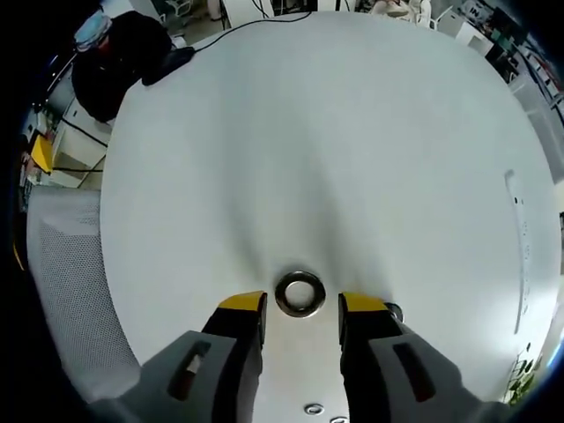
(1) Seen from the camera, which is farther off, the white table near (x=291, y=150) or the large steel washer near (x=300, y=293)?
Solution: the white table
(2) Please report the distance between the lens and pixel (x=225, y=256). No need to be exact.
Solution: 138 millimeters
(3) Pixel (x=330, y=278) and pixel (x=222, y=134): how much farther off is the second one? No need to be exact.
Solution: 28 millimeters
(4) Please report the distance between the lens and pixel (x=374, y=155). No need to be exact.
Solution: 145 millimeters
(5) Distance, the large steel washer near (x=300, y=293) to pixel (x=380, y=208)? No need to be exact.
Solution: 90 millimeters
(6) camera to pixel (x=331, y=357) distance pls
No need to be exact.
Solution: 118 millimeters
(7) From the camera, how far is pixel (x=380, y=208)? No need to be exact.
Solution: 137 millimeters
